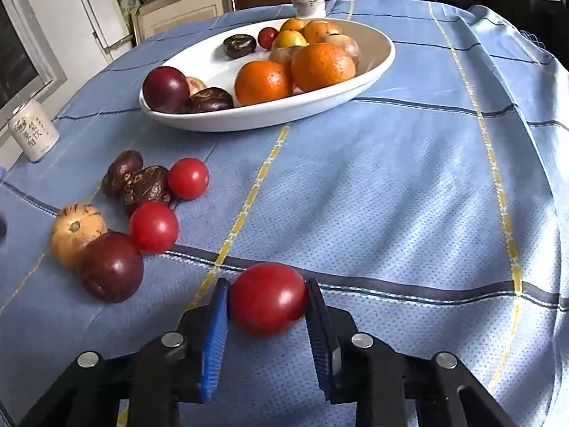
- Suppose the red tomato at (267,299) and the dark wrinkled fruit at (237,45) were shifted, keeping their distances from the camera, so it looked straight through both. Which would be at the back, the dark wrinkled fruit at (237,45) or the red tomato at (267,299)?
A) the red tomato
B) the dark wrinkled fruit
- B) the dark wrinkled fruit
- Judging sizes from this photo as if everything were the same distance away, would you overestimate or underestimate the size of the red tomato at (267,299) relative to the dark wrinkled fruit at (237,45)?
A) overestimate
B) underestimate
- A) overestimate
